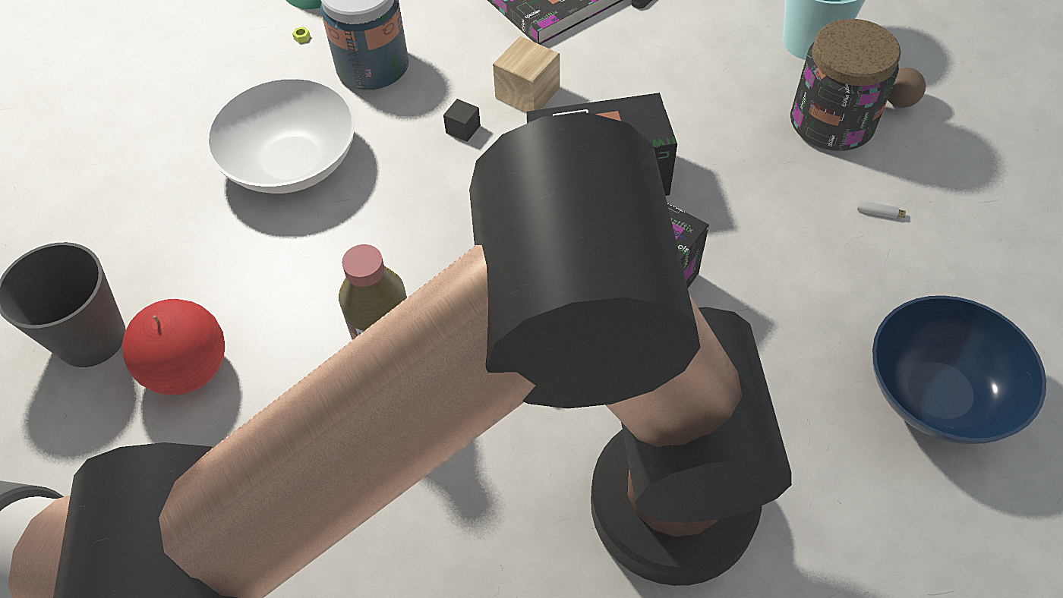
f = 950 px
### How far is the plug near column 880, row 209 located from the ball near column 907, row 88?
5.7 inches

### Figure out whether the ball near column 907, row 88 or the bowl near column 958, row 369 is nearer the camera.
the bowl

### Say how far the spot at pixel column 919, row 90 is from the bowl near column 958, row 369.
12.1 inches

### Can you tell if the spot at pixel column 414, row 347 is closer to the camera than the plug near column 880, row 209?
yes

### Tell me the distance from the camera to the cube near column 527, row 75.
37.5 inches

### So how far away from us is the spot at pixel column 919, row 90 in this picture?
37.6 inches

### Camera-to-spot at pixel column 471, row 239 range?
35.5 inches

